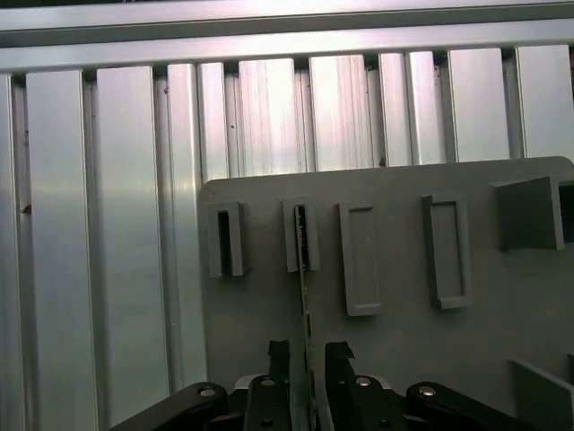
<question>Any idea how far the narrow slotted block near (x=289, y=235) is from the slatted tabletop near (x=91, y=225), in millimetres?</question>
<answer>113 mm</answer>
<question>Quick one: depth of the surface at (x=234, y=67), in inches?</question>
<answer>8.1 in</answer>
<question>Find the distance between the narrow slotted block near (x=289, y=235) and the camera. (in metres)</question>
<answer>0.173 m</answer>
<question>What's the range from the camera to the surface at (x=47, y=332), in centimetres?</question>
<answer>19.3 cm</answer>
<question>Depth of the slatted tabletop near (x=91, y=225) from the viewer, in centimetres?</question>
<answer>19.8 cm</answer>
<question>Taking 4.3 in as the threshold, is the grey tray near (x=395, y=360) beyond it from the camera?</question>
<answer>Yes</answer>
